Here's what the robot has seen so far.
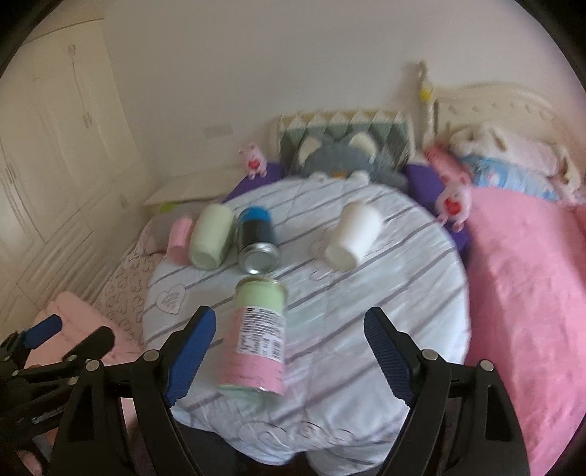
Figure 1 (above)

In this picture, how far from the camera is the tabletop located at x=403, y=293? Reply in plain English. The tabletop located at x=403, y=293 lies at roughly 27.0 centimeters from the camera.
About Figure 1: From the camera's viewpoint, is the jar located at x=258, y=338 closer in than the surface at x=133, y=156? Yep.
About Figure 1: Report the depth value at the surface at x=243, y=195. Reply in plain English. The surface at x=243, y=195 is at a depth of 57.5 centimeters.
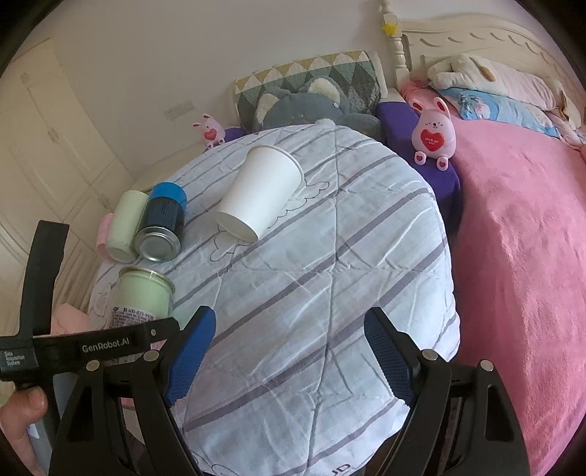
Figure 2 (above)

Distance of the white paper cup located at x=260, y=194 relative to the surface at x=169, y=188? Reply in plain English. Measured in 3D, the distance from the surface at x=169, y=188 to the white paper cup located at x=260, y=194 is 17.6 centimeters.
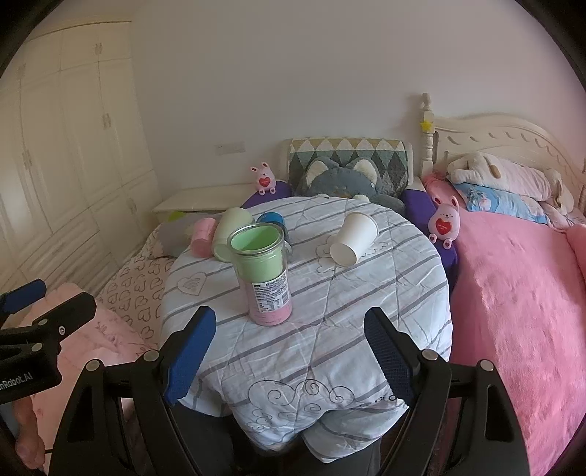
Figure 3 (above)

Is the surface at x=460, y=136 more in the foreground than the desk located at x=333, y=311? Nope.
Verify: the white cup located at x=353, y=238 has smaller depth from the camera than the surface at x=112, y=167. Yep.
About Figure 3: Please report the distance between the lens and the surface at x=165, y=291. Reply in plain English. The camera sees the surface at x=165, y=291 at a depth of 39.4 centimeters.
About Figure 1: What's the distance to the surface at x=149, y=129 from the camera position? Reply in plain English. The surface at x=149, y=129 sits 143.0 centimeters from the camera.
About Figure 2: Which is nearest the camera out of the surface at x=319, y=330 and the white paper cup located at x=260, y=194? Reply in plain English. Weighing the surface at x=319, y=330 against the white paper cup located at x=260, y=194 for camera distance, the nearer is the surface at x=319, y=330.
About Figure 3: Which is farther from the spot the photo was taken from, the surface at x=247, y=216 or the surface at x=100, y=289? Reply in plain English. For the surface at x=247, y=216 versus the surface at x=100, y=289, the deeper object is the surface at x=100, y=289.
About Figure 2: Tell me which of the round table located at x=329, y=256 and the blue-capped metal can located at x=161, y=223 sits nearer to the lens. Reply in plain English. Looking at the round table located at x=329, y=256 and the blue-capped metal can located at x=161, y=223, what sits nearer the lens is the round table.
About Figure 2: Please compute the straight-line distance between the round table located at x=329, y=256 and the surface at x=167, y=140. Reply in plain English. The 3D distance between the round table located at x=329, y=256 and the surface at x=167, y=140 comes to 169.3 centimeters.
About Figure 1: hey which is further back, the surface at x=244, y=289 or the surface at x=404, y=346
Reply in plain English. Of the surface at x=244, y=289 and the surface at x=404, y=346, the more remote from the camera is the surface at x=244, y=289.
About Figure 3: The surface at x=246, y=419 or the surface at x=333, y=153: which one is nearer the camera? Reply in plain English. The nearer to the camera, of the surface at x=246, y=419 and the surface at x=333, y=153, is the surface at x=246, y=419.
